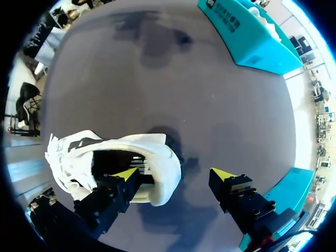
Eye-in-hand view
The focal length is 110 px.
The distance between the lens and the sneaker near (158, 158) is 9.9cm.
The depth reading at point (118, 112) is 18.7cm.
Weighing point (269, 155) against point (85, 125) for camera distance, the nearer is point (85, 125).
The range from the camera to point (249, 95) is 22.4cm.
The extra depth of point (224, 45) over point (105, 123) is 4.0cm.
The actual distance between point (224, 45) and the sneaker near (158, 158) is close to 32.8cm.
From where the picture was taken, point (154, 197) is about 8.6cm away.
